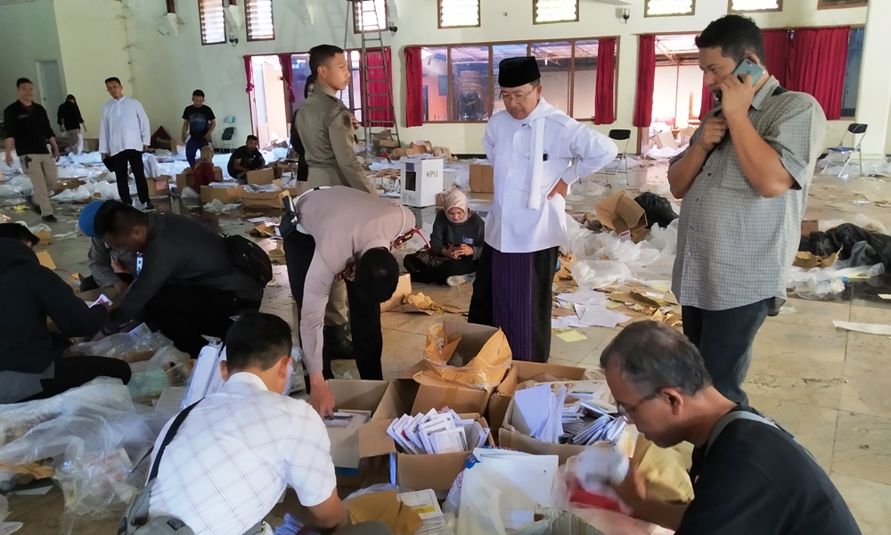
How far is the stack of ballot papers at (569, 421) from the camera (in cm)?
217.4
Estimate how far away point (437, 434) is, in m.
2.12
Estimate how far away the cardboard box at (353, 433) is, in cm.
236.3
